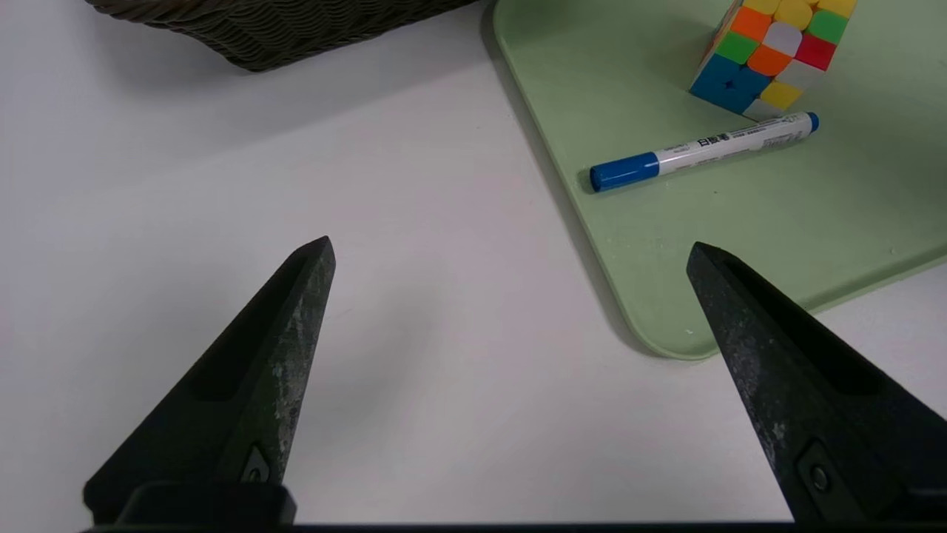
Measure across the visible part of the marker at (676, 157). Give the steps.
True span ≈ 14.6 cm
Edge pixels: (591, 180), (818, 121)
Apparent span = √((818 - 591)² + (180 - 121)²) = 235 px
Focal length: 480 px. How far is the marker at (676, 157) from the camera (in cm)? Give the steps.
Distance from the camera = focal length · true span / apparent span = 480 · 14.6 / 235 = 29.8 cm
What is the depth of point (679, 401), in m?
0.263
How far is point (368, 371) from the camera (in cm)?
26.9
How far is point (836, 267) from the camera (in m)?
0.280
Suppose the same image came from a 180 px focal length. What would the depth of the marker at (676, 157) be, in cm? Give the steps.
Distance from the camera = focal length · true span / apparent span = 180 · 14.6 / 235 = 11.2 cm
